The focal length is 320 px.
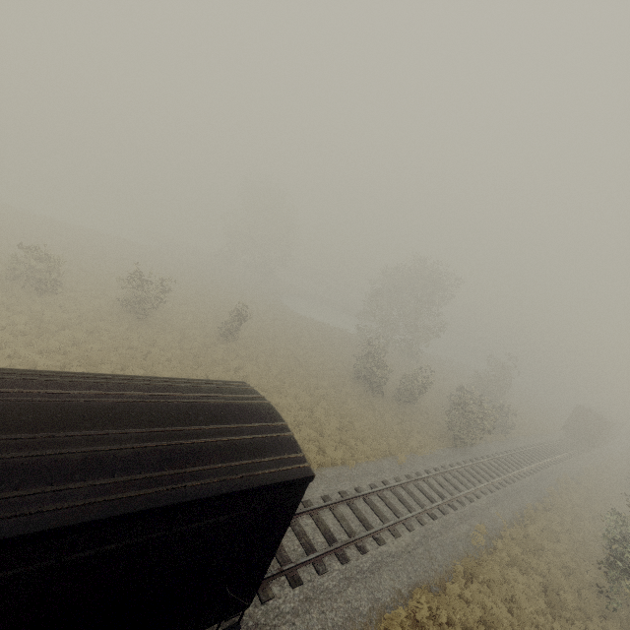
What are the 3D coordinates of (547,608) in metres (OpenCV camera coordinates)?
(9.24, 11.66, 12.50)

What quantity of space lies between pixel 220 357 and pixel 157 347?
4.12 m

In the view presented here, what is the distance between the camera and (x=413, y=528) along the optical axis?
1325 centimetres

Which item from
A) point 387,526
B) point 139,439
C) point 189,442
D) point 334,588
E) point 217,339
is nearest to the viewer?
point 139,439

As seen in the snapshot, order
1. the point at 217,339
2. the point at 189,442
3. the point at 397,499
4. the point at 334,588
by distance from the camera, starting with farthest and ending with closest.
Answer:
the point at 217,339 → the point at 397,499 → the point at 334,588 → the point at 189,442

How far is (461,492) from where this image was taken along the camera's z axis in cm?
1753

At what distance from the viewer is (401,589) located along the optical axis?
10539mm

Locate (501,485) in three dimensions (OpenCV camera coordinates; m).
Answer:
(12.17, 11.14, 20.55)

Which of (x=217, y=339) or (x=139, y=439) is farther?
(x=217, y=339)

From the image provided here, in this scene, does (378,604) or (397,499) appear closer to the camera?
(378,604)

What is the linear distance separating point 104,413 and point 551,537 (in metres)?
23.3

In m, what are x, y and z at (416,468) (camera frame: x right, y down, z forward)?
(5.91, 8.88, 18.27)

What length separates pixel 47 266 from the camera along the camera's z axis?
19.9 meters

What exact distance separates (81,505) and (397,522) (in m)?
12.6

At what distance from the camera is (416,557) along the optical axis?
1209 cm

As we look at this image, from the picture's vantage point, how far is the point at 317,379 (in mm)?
25547

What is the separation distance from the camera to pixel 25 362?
45.1 feet

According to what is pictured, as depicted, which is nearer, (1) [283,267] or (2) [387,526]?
(2) [387,526]
